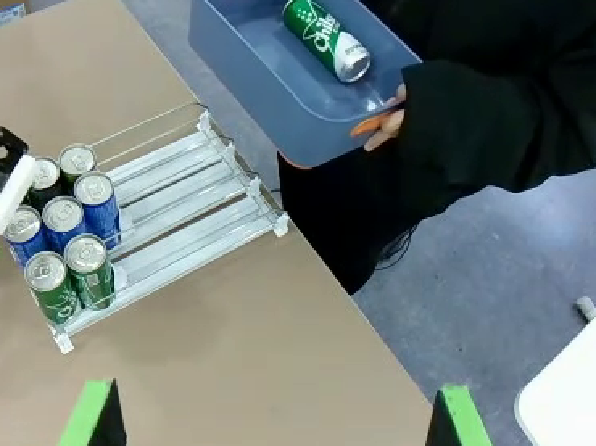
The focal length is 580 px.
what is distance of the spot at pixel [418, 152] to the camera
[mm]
Roughly 652 mm from the viewpoint.
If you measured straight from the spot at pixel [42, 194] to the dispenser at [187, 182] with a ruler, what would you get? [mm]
The distance is about 243 mm.
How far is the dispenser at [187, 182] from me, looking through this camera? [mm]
About 894 mm from the camera.
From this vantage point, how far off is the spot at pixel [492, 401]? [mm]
I'd estimate 1756 mm.
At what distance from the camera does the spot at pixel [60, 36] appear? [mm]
Its depth is about 1007 mm.
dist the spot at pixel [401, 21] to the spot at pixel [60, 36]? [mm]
662 mm
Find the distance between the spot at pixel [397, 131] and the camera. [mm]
Estimated at 662 mm.
